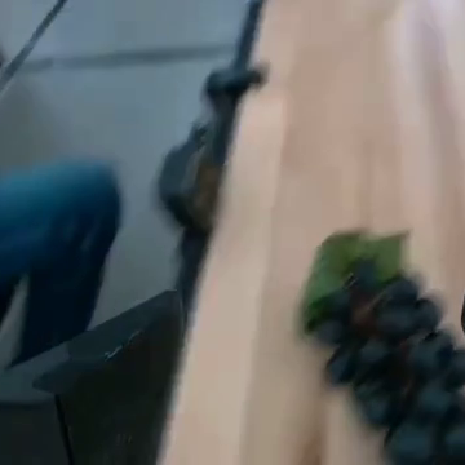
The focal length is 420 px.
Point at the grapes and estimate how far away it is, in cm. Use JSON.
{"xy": [397, 349], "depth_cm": 20.6}
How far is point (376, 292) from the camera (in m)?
0.225
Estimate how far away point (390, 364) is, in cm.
20.4
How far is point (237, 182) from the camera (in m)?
0.332
